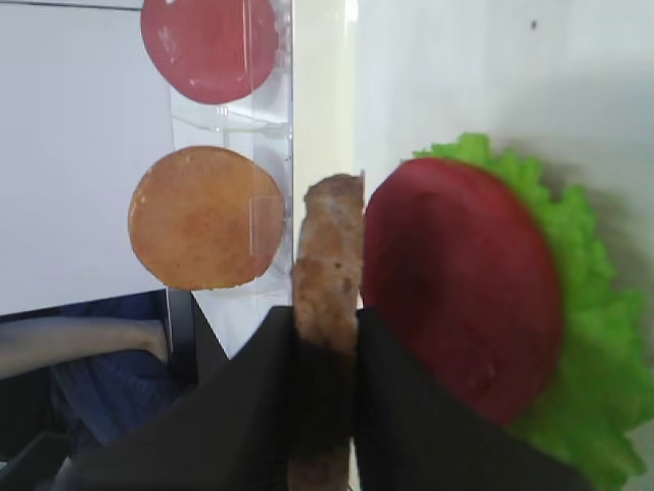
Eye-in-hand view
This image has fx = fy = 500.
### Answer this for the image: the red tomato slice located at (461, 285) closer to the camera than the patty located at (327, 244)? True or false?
false

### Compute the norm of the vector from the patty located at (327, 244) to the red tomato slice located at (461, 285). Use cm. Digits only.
5.2

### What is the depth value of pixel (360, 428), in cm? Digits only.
10.0

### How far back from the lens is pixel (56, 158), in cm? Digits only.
65.4

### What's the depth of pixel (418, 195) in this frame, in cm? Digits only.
15.0

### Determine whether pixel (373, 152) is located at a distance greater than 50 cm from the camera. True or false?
false

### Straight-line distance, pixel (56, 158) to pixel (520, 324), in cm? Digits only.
67.5

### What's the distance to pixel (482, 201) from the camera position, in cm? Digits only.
12.8

